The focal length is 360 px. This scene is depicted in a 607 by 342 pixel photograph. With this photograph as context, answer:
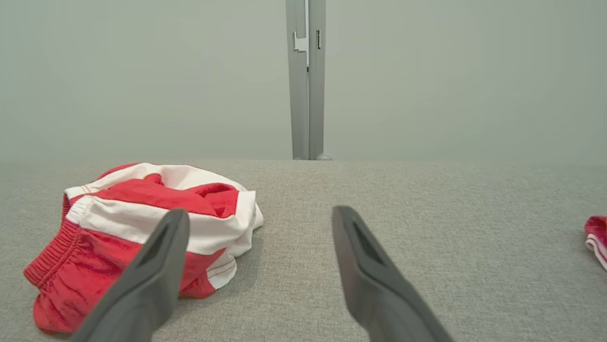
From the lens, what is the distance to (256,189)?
0.422m

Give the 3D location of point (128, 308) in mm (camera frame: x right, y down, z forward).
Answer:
(-36, 28, 69)

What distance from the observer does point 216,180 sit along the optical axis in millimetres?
330

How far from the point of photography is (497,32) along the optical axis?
0.700 meters

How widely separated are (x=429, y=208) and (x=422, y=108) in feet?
1.435

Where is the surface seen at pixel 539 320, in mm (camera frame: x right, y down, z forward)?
(156, 100, 257)

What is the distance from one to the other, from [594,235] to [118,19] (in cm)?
85.0

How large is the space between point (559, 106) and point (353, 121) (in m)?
0.371

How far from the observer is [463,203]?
392mm

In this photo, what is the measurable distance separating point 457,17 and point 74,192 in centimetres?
68.6

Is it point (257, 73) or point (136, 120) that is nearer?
point (257, 73)

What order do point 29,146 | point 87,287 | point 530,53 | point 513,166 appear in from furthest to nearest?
point 29,146 > point 530,53 > point 513,166 > point 87,287

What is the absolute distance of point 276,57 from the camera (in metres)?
0.748

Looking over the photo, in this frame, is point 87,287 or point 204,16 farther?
point 204,16

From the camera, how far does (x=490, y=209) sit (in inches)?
15.03

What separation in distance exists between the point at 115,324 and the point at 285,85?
2.416 ft

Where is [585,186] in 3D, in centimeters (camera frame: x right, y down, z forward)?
(30.4, 1.8, 43.4)

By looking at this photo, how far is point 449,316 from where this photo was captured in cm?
25.8

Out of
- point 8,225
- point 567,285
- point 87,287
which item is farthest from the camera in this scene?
point 8,225

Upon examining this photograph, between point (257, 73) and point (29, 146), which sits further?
point (29, 146)

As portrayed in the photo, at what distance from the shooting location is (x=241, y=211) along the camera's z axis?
11.03 inches

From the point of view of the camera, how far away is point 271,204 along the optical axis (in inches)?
15.26

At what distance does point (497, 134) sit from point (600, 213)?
1.387 ft
